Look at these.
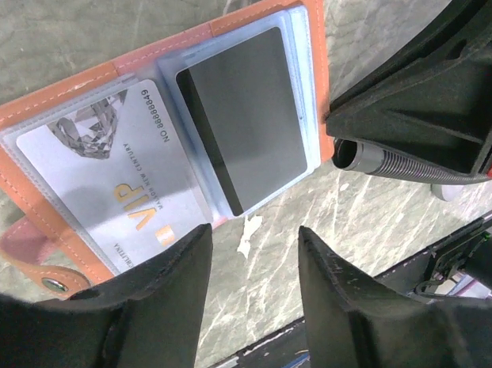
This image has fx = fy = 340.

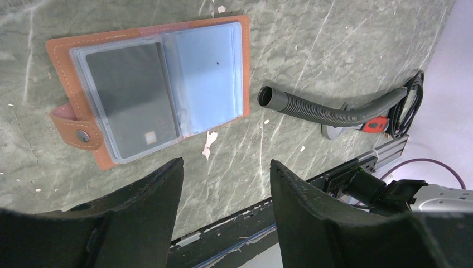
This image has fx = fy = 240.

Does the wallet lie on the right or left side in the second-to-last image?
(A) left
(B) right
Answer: (A)
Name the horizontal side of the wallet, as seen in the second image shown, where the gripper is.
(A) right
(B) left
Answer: (A)
